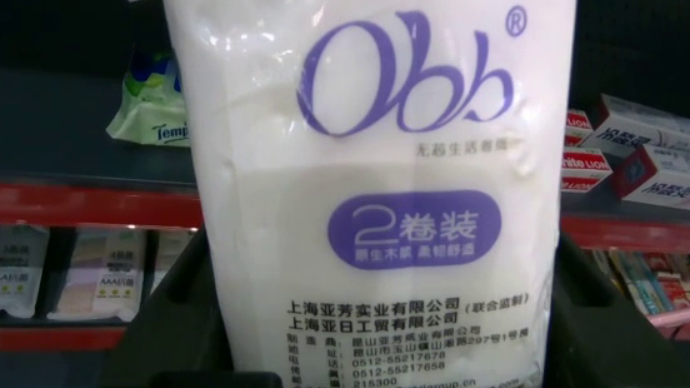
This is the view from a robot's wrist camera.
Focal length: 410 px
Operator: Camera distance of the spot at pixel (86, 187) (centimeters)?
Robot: 36.0 centimeters
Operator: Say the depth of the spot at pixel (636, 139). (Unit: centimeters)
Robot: 52.6 centimeters
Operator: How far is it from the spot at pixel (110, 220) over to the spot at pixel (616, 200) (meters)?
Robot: 0.561 meters
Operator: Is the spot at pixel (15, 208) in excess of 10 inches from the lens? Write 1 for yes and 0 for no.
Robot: 1
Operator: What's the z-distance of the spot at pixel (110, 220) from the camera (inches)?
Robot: 14.8 inches
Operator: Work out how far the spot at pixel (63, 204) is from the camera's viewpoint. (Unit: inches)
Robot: 14.2 inches
